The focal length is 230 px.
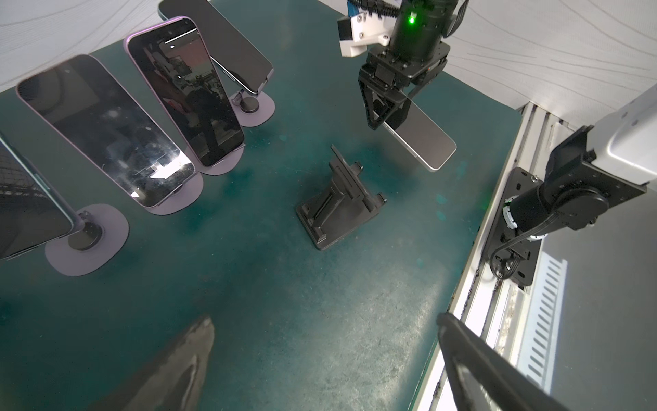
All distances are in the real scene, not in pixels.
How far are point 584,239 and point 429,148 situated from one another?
0.997ft

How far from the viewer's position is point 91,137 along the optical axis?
233 millimetres

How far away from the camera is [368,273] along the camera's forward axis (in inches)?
12.38

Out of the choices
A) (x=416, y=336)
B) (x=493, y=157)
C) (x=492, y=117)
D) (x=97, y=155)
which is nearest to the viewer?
(x=97, y=155)

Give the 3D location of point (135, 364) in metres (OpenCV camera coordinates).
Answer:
(-0.200, 0.165, 0.243)

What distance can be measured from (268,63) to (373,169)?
0.23m

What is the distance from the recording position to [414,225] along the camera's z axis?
1.162 feet

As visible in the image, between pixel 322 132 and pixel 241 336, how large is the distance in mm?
311

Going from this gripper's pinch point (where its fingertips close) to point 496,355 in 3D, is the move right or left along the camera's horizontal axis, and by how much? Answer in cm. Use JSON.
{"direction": "right", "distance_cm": 5.3}

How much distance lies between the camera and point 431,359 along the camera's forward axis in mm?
280

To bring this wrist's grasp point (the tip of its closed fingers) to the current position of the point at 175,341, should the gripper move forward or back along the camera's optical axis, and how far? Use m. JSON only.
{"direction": "back", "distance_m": 0.018}

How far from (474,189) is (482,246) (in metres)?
0.10

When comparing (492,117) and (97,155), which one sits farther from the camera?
(492,117)

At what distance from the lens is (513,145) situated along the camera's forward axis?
458mm

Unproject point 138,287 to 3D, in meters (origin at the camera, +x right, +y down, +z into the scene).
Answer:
(-0.221, 0.100, 0.274)

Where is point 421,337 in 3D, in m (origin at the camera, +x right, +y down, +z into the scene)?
(0.122, 0.164, 0.289)

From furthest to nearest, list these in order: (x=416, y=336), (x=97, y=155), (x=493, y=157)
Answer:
(x=493, y=157)
(x=416, y=336)
(x=97, y=155)

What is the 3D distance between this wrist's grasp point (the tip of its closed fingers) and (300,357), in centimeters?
21.0

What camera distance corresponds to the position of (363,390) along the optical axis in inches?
10.19

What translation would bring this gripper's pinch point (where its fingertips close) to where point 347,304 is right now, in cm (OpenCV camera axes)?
(3.0, 7.7, 20.0)

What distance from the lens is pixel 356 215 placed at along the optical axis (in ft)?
1.13

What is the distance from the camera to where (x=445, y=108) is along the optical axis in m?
0.48

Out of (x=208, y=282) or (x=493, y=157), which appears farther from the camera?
(x=493, y=157)

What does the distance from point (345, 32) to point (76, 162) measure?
421 mm

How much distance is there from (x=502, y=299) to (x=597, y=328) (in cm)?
13.2

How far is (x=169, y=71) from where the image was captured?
9.30 inches
